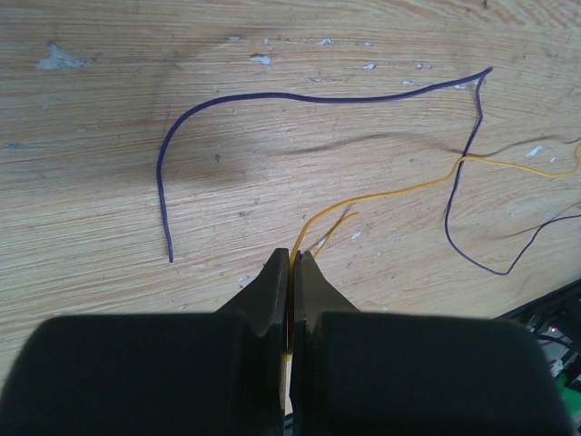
I want to know how far the spot at pixel x=226, y=44 is from the camera.
1) 0.263 meters
2) 0.548 meters
3) 1.140 meters
4) 0.127 meters
4
So how far away from us is the spot at pixel x=137, y=47 in this picture?
1) 0.024 meters
2) 0.115 meters
3) 0.041 meters
4) 0.068 meters
2
closer one? the spot at pixel x=173, y=103 / the spot at pixel x=175, y=258
1) the spot at pixel x=173, y=103
2) the spot at pixel x=175, y=258
1
Depth estimate for the spot at pixel x=401, y=33, please.
1) 0.254 meters
2) 0.156 meters
3) 0.412 meters
2
